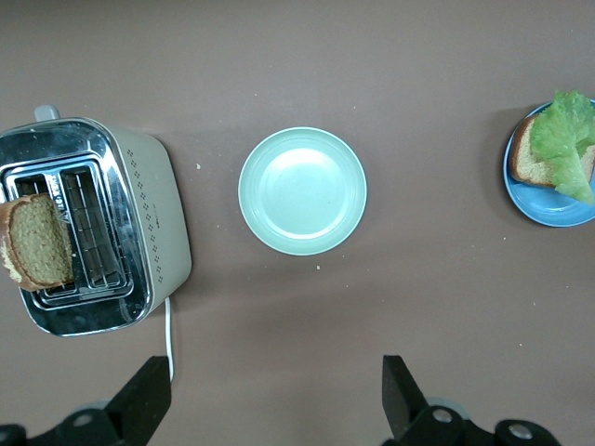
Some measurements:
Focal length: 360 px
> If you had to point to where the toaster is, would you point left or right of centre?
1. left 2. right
1. left
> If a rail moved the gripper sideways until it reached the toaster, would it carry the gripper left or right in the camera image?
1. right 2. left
2. left
